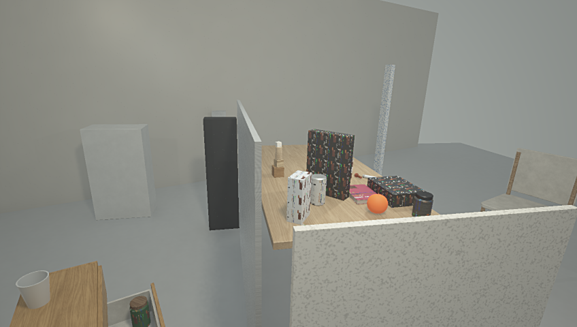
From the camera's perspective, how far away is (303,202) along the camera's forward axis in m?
1.059

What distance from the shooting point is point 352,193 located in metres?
1.329

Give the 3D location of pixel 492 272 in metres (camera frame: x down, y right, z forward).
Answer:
(0.268, 0.503, 0.726)

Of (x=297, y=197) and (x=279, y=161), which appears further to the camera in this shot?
(x=279, y=161)

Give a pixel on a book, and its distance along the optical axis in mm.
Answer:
[360, 193], 1324 mm

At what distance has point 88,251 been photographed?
7.509 feet

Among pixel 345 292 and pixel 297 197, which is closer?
pixel 345 292

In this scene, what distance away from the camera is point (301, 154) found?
2027 millimetres

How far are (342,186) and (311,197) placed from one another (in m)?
0.152

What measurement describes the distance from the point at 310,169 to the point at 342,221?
0.328 m

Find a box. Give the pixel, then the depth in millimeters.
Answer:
(394, 190), 1263 millimeters

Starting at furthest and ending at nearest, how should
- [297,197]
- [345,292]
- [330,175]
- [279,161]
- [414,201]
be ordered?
[279,161]
[330,175]
[414,201]
[297,197]
[345,292]

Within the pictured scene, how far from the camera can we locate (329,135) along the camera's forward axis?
4.133 ft

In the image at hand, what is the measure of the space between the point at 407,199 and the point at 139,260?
1.953 metres

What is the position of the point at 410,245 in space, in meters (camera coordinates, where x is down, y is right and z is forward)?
(0.181, 0.269, 0.649)

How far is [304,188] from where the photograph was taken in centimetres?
105.0

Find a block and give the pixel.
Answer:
(277, 172)

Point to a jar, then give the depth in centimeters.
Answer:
[422,204], 110.7 centimeters

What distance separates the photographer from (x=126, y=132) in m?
2.587

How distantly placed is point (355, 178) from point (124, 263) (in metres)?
1.785

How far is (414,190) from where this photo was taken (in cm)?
127.0
